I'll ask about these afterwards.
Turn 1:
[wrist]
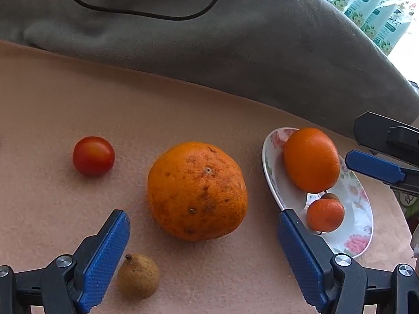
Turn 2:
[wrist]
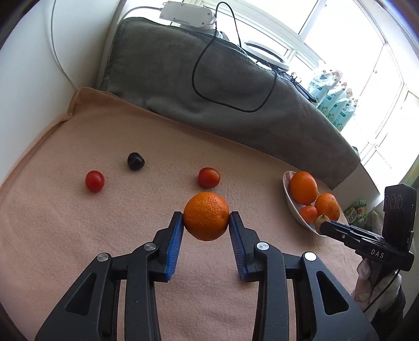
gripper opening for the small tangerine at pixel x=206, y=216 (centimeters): 3.3
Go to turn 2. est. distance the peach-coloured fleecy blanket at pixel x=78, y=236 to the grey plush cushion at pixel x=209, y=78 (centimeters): 30.9
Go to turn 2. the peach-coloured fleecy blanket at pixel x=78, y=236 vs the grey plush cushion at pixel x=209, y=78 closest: peach-coloured fleecy blanket
